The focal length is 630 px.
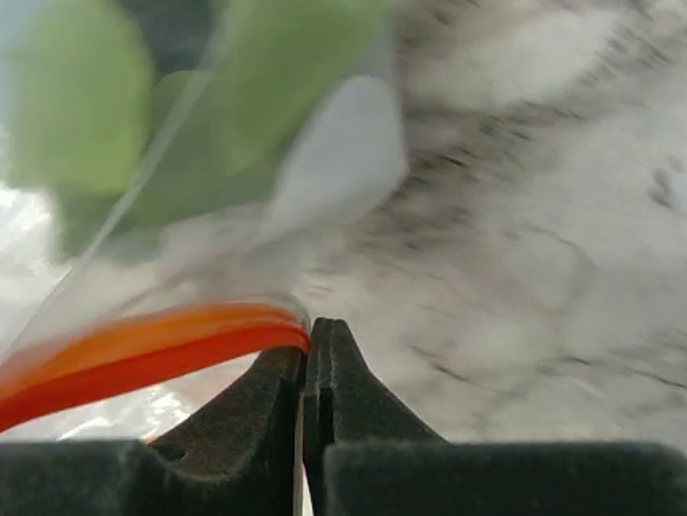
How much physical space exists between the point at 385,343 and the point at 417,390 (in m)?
0.021

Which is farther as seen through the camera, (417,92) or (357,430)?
(417,92)

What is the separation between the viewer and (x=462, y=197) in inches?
8.31

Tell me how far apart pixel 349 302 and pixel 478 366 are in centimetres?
5.8

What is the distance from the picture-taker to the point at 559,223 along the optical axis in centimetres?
18.9

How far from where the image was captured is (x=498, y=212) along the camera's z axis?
7.97 inches

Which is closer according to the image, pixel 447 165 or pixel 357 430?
pixel 357 430

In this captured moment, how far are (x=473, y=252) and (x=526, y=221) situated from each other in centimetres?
2.1

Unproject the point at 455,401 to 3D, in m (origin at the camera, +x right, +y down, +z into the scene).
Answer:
(0.038, 0.048, 0.212)

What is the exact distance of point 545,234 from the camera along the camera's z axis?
0.631ft

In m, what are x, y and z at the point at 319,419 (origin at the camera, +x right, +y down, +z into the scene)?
(-0.003, 0.023, 0.090)

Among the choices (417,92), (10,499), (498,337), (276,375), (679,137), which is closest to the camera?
(10,499)

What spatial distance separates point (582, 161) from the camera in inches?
7.29

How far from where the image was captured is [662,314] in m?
0.171

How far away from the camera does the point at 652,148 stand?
172 mm

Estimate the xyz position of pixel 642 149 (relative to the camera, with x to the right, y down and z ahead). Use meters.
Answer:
(0.083, -0.030, 0.174)

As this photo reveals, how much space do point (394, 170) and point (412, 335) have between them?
0.060 metres

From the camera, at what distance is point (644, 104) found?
0.174m

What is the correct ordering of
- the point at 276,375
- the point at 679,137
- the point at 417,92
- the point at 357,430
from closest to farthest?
the point at 357,430 < the point at 276,375 < the point at 679,137 < the point at 417,92

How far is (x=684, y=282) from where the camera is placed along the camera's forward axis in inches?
6.59

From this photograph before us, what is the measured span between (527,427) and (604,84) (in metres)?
0.105

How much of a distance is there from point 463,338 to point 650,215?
7.0 cm

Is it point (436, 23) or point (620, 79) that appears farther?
point (436, 23)
